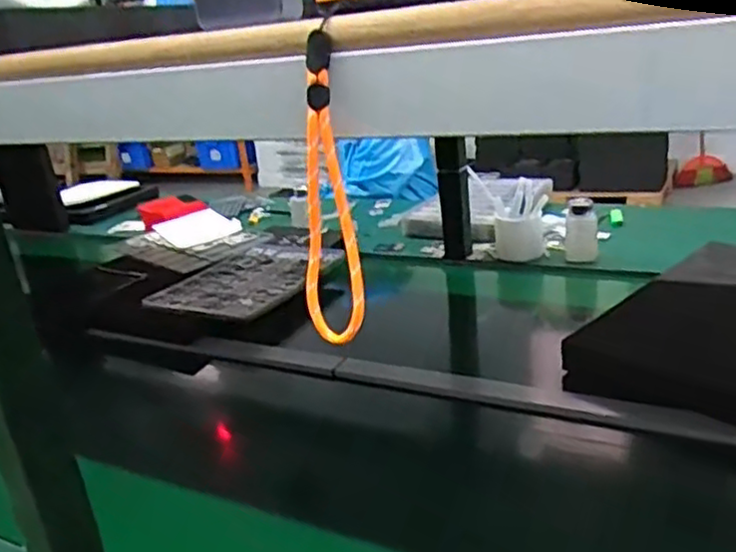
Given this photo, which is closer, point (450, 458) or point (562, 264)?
point (562, 264)

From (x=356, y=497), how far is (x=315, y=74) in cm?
126.9

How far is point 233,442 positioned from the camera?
167.3 centimetres

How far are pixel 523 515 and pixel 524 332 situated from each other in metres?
0.39

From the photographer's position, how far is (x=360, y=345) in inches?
54.99

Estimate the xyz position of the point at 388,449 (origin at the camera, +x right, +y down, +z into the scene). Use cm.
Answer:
(4.3, 37.0, 148.3)

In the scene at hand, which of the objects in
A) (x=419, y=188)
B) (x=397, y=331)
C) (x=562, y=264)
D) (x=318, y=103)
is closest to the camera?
(x=318, y=103)

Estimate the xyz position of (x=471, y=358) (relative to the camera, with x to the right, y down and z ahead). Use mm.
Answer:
(213, 170, 1443)

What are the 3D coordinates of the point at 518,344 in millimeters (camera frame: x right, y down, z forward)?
(305, 139, 1419)

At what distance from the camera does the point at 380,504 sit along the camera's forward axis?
146.6cm

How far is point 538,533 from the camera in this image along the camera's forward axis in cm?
145.2

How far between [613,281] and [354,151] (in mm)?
877

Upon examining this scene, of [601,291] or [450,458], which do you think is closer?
[601,291]

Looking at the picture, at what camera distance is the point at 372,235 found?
5.107ft

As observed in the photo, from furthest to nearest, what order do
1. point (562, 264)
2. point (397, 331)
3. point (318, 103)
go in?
point (397, 331) → point (562, 264) → point (318, 103)

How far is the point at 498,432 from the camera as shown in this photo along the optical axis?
148.8 cm

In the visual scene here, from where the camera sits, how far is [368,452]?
1480 millimetres

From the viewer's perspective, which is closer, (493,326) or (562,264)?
(562,264)

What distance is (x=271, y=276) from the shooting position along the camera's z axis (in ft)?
4.26

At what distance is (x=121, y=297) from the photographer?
4.350 ft

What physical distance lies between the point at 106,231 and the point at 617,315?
1449mm

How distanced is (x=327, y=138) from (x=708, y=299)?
0.71 metres

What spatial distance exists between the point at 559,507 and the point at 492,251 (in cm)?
56.5
